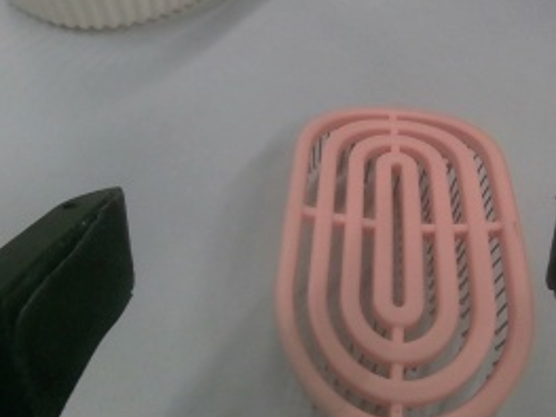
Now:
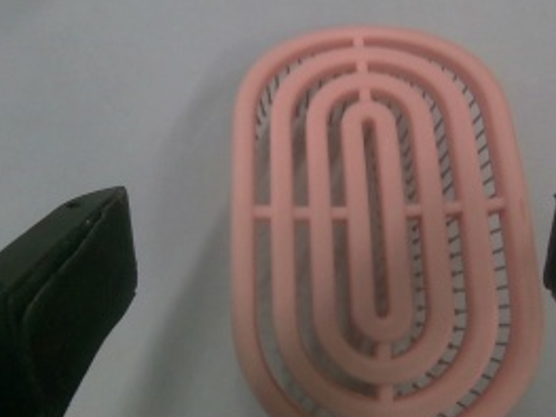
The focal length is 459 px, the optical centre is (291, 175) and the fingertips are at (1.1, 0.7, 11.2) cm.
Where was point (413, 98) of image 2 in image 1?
[432, 154]
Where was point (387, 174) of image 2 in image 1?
[408, 200]
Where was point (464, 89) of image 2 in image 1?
[470, 150]
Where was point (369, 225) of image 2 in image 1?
[391, 237]
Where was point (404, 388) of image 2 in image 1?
[413, 371]
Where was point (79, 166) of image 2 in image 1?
[161, 191]
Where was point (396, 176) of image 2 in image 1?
[415, 202]
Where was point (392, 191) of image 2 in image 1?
[411, 211]
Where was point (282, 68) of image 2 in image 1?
[332, 127]
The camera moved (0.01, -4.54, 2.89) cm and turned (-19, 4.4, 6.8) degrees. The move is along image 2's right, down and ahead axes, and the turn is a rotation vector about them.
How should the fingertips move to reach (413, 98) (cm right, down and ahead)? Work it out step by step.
Same point in image 1: (432, 154)
Lens distortion: small
With the camera's turn undone = (432, 154) rotated by (19, -4.4, -6.8) degrees = (391, -21)
Disparity in y = -21 - 98 = -119 px
Pixels from centre = -21 - 175 = -196 px
Depth = (focal length * move down - pixels from centre * move ahead) / disparity = (459 * (-4.54) - (-196) * 2.89) / (-119) = (-2083.86 - (-566.44)) / (-119) = -1517.42 / (-119) = 12.8 cm
Right of the camera = (x - centre x) * depth / focal length = (413 - 291) * 12.8 / 459 = 3.4 cm
Down from the camera = (y - centre y) * depth / focal length = (98 - 175) * 12.8 / 459 = -2.1 cm
From the fingertips = (right, down, depth) - fingertips = (3.4, -2.1, 12.8) - (1.1, 0.7, 11.2) = (2.3, -2.8, 1.6) cm
Would the fingertips close on that exact spot? no
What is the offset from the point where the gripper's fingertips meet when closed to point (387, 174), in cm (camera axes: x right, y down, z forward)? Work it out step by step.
Same point in image 1: (408, 200)
Lens distortion: small
With the camera's turn undone = (408, 200) rotated by (19, -4.4, -6.8) degrees = (368, 33)
Disparity in y = 33 - 174 = -141 px
Pixels from centre = 33 - 175 = -142 px
Depth = (focal length * move down - pixels from centre * move ahead) / disparity = (459 * (-4.54) - (-142) * 2.89) / (-141) = (-2083.86 - (-410.38)) / (-141) = -1673.48 / (-141) = 11.9 cm
Right of the camera = (x - centre x) * depth / focal length = (387 - 291) * 11.9 / 459 = 2.5 cm
Down from the camera = (y - centre y) * depth / focal length = (174 - 175) * 11.9 / 459 = 0.0 cm
From the fingertips = (right, down, depth) - fingertips = (2.5, 0.0, 11.9) - (1.1, 0.7, 11.2) = (1.4, -0.7, 0.7) cm
Would the fingertips close on that exact spot? maybe
